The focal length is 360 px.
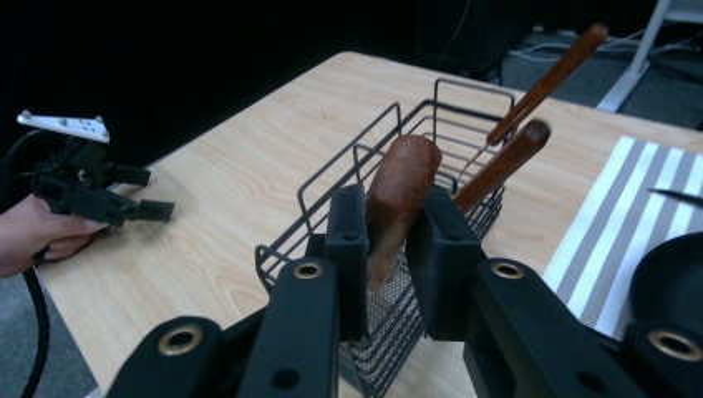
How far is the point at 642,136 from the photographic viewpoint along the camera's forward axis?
1.403 feet

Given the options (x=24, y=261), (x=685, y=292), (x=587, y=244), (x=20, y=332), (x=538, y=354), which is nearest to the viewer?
(x=538, y=354)

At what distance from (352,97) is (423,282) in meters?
0.538

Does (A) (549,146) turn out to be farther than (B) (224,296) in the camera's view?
Yes

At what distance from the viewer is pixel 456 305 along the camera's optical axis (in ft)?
0.258

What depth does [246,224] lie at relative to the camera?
1.355 feet

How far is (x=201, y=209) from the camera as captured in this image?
1.452 feet

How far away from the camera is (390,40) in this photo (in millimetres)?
1476

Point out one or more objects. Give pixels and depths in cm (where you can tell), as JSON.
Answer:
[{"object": "wooden utensil handle", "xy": [398, 199], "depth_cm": 8.3}, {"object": "wire caddy", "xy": [388, 327]}]

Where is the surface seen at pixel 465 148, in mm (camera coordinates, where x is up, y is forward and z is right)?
(64, 457, 145)

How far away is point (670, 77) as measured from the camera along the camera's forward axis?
155.8 cm

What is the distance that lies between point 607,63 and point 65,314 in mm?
2163

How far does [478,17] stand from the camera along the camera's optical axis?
4.890ft

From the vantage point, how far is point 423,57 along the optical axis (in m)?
1.732

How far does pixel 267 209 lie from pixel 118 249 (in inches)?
6.94

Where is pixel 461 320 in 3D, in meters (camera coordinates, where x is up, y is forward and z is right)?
(-0.027, 0.079, 0.025)

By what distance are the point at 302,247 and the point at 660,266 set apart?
31.3 centimetres

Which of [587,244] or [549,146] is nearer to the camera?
[587,244]
